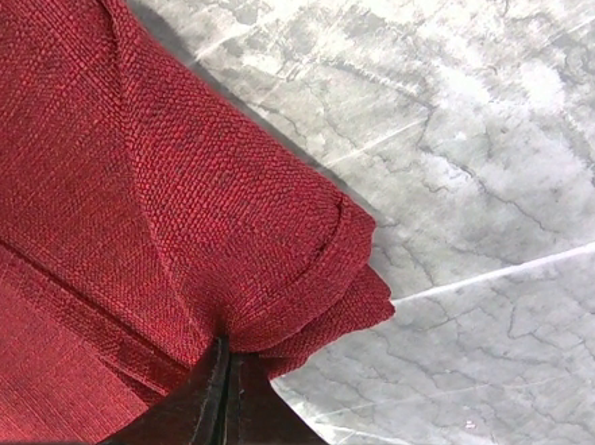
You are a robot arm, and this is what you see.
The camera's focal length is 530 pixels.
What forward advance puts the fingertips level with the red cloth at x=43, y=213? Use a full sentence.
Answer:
Along the tool axis, the red cloth at x=43, y=213 sits beyond the tool tip by 2.2 cm.
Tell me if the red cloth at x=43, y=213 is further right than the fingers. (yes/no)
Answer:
no
